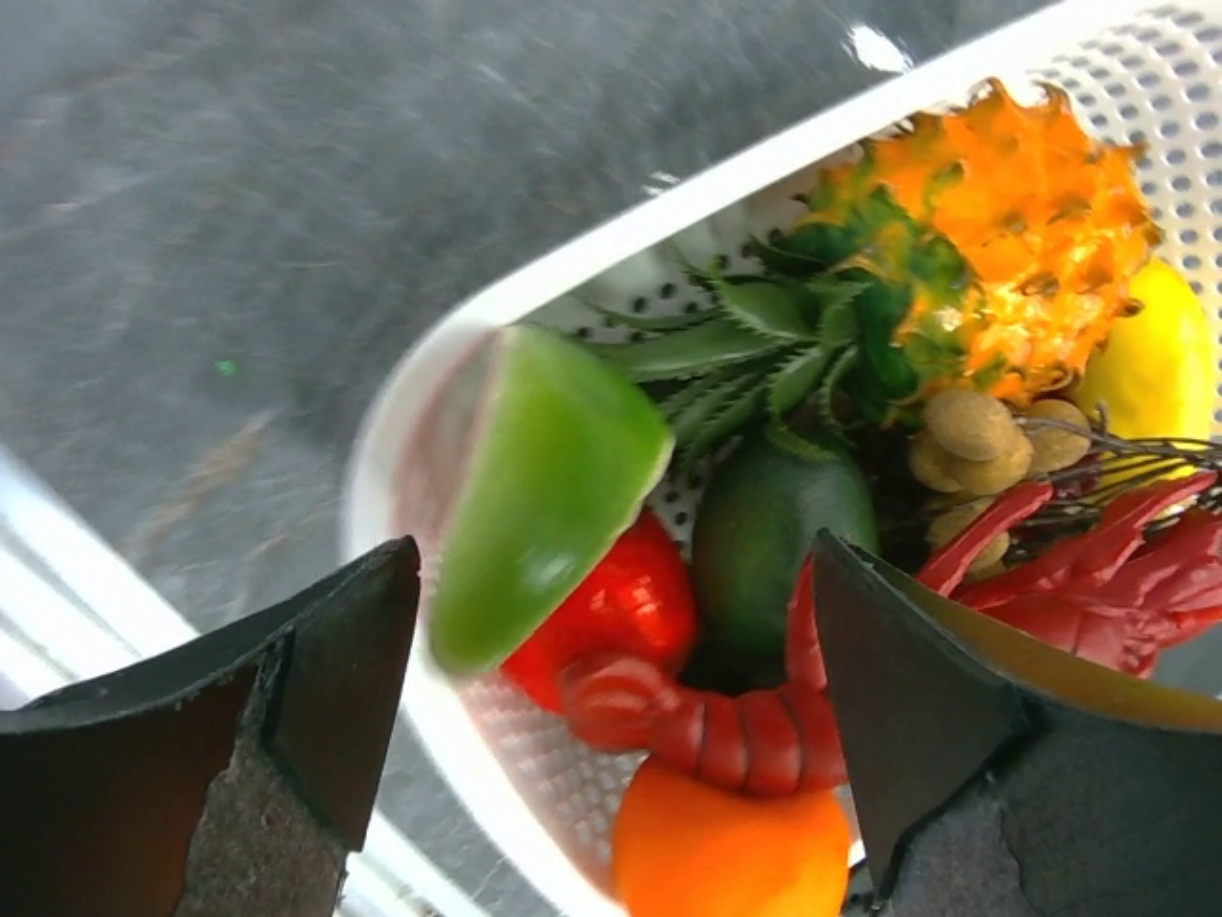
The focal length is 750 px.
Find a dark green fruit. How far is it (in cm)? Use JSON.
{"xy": [774, 545], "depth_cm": 21.2}
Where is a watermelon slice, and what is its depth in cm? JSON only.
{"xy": [537, 488], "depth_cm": 13.4}
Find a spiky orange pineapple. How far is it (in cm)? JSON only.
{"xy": [1012, 213], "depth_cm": 20.4}
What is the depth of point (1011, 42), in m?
0.203
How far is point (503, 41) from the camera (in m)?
0.240
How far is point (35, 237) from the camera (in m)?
0.214
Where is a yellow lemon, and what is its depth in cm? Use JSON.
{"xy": [1146, 373], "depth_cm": 29.7}
